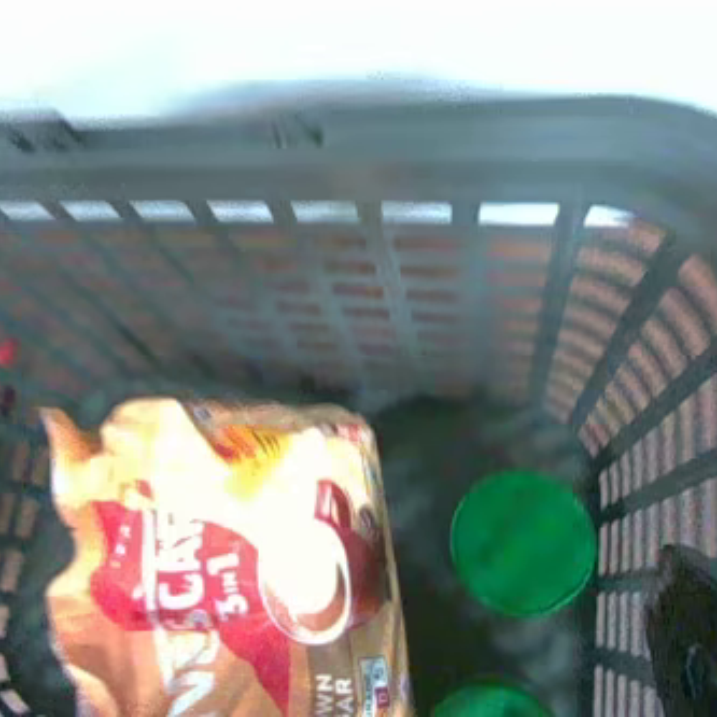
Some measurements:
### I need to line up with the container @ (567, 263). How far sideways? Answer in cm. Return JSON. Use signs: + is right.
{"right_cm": 10.9}

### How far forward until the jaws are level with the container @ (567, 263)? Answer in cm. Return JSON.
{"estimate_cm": 19.3}

